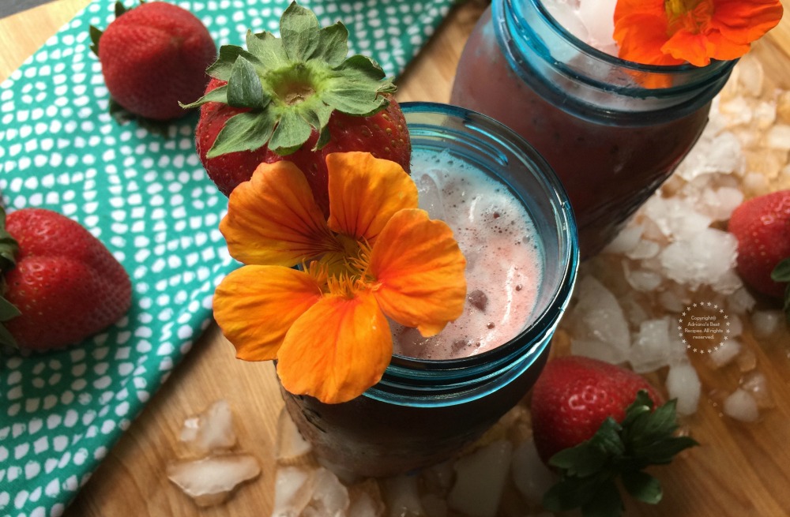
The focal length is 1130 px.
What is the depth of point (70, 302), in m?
0.37
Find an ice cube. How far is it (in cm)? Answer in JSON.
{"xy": [212, 476], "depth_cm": 36.3}
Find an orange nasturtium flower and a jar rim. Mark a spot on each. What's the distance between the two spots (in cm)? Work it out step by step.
Orange nasturtium flower: pixel (335, 273), depth ~ 26.0 cm
Jar rim: pixel (559, 289), depth ~ 27.8 cm
Gap across the image ~ 5.5 cm
Depth gap = 27.8 - 26.0 = 1.8 cm
Straight-line distance = sqrt(gap across the image**2 + depth gap**2) = sqrt(5.5**2 + 1.8**2) = 5.8 cm
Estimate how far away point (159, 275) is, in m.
0.40
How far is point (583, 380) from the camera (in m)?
0.36
